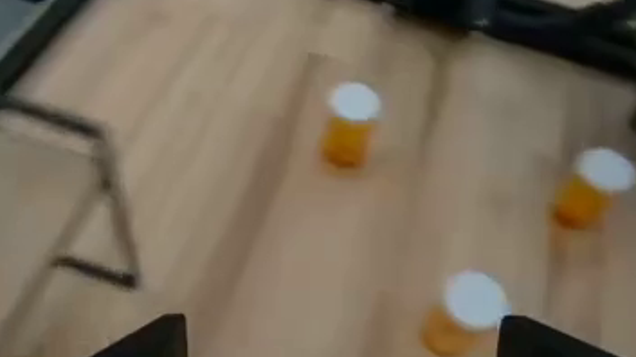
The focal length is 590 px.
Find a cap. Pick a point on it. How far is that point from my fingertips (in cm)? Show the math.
Where the fingertips would meet: at (353, 347), depth ≈ 11.0 cm
Cap: at (478, 309), depth ≈ 40.8 cm
Ahead = object depth - fingertip depth = 40.8 - 11.0 = 29.8 cm
Right of the fingertips ≈ 11.5 cm
Down from the fingertips ≈ 2.6 cm
Total distance = sqrt(ahead^2 + right^2 + down^2) = sqrt(29.8^2 + 11.5^2 + 2.6^2) = 32.0 cm
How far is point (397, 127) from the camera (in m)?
0.587
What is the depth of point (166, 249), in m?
0.479
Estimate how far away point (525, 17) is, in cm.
67.4
